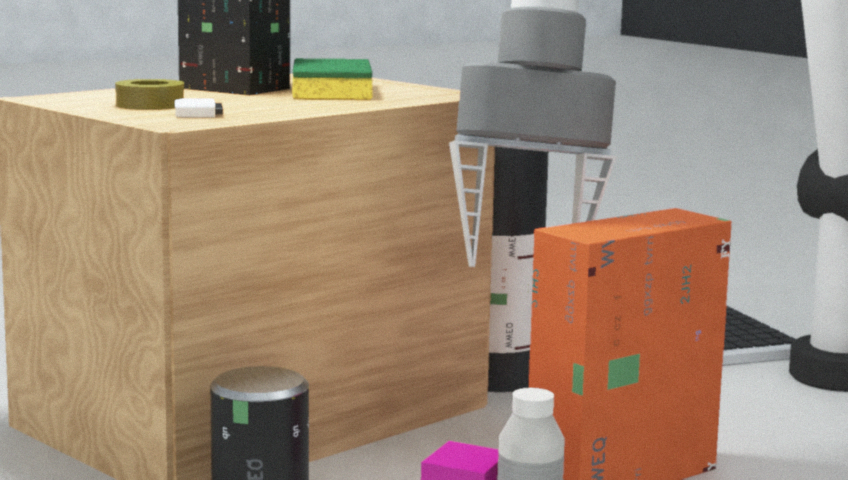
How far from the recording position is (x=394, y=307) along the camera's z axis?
132.8 cm

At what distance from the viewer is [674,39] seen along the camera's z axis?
522.5 cm

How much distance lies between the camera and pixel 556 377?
3.920ft

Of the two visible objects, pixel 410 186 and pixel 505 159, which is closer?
pixel 410 186

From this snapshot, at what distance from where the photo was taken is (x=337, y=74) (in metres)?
1.325

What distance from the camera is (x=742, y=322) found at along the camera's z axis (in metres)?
1.679

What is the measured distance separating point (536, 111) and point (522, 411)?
252 mm

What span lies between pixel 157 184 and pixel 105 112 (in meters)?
0.123

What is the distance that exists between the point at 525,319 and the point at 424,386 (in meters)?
0.149

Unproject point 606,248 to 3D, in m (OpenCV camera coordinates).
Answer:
(0.139, 0.006, 1.159)

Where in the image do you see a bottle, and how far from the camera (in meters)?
[531, 439], 1.113 meters

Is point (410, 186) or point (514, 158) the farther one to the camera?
point (514, 158)

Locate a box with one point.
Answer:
(632, 341)

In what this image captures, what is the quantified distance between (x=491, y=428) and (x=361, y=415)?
0.129m

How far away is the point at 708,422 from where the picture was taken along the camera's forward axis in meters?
1.271

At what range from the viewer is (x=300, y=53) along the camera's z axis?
4606mm

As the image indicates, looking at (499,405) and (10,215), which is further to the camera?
(499,405)

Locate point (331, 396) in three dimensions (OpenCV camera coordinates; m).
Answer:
(-0.078, 0.132, 1.293)

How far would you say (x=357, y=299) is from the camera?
1.295 meters
